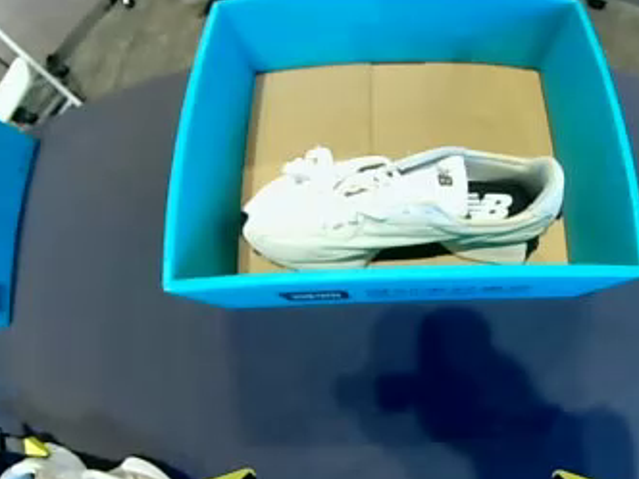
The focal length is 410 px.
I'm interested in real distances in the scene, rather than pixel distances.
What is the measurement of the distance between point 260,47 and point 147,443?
1.557 ft

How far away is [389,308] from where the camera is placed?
1.297 feet

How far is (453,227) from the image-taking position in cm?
30.5

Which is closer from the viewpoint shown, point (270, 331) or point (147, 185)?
point (270, 331)

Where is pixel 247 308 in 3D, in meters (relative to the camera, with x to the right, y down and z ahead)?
(-0.077, 0.070, 0.422)

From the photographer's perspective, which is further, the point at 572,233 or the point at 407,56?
the point at 407,56

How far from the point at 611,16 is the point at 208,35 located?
1951 mm

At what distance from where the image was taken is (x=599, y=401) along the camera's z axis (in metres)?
0.329

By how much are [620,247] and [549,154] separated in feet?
0.566

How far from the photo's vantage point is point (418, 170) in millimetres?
325

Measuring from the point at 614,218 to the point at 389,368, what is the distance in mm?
258

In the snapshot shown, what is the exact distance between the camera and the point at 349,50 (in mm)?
453

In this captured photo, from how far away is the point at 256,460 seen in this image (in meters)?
0.379

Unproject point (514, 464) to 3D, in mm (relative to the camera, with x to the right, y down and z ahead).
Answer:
(195, 226, 330)

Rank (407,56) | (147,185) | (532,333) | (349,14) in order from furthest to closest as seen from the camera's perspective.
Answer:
1. (147,185)
2. (407,56)
3. (349,14)
4. (532,333)

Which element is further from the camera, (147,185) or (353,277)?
(147,185)

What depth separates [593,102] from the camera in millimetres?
308

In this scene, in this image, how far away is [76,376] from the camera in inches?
17.53

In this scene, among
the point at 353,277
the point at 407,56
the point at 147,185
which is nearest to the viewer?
the point at 353,277

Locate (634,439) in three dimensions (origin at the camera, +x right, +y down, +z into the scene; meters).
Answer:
(0.345, 0.209, 0.307)

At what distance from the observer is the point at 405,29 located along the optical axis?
409mm

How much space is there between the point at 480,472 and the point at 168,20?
6.853 feet

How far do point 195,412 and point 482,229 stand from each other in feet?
1.137
